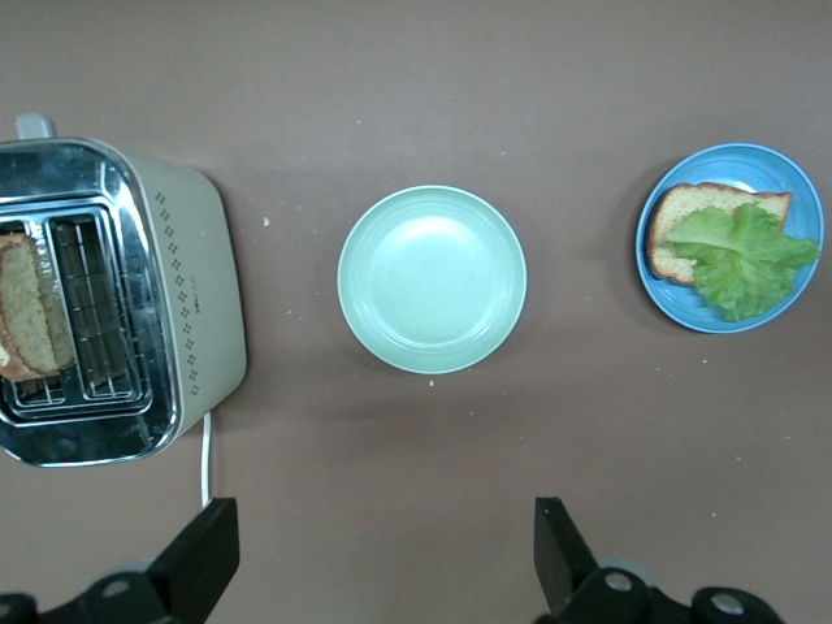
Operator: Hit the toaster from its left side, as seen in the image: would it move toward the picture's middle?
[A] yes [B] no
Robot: A
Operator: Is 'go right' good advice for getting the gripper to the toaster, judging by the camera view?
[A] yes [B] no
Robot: B
